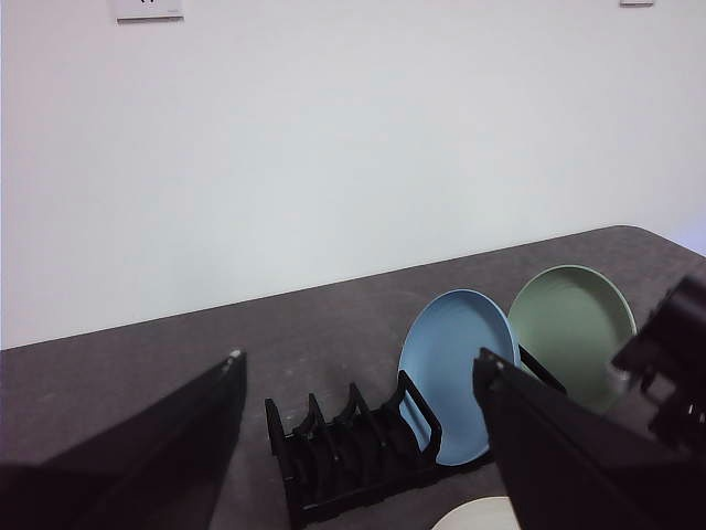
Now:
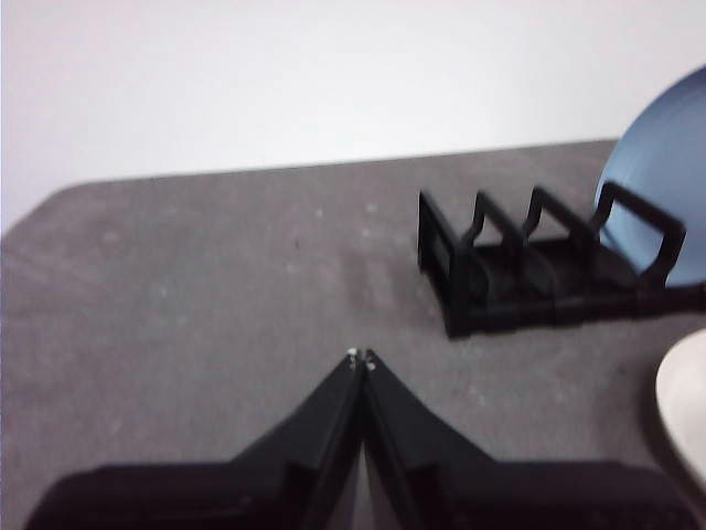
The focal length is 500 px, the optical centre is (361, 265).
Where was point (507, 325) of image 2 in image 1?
[332, 511]
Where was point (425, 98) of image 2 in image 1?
[277, 250]
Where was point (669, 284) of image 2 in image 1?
[438, 462]
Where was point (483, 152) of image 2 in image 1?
[330, 288]
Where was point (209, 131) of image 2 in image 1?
[78, 299]
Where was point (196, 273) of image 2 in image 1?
hidden
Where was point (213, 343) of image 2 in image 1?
out of view
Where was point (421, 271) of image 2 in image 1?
[273, 455]
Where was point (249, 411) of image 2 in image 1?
out of view
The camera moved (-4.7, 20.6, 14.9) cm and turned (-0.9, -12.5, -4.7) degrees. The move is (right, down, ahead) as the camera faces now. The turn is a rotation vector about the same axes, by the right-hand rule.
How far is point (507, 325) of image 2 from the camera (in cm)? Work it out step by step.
Match in image 1: (332, 511)
Lens distortion: small
Corrected for the turn = (332, 511) rotated by (0.9, 12.5, 4.7) degrees = (422, 504)
Shift in y = 504 − 325 = 179 px
Pixels from centre = 504 − 265 = 239 px
Depth = (focal length × move down − pixels from centre × move ahead) ÷ shift = (500 × 20.6 − 239 × 14.9) ÷ 179 = (10300 − 3561.1) ÷ 179 = 6738.9 ÷ 179 = 37.6 cm
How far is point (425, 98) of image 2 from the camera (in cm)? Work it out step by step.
Match in image 1: (277, 250)
Lens distortion: small
Corrected for the turn = (277, 250) rotated by (0.9, 12.5, 4.7) degrees = (389, 240)
Shift in y = 240 − 98 = 142 px
Pixels from centre = 240 − 265 = -25 px
Depth = (focal length × move down − pixels from centre × move ahead) ÷ shift = (500 × 20.6 − (-25) × 14.9) ÷ 142 = (10300 − (-372.5)) ÷ 142 = 10672.5 ÷ 142 = 75.2 cm
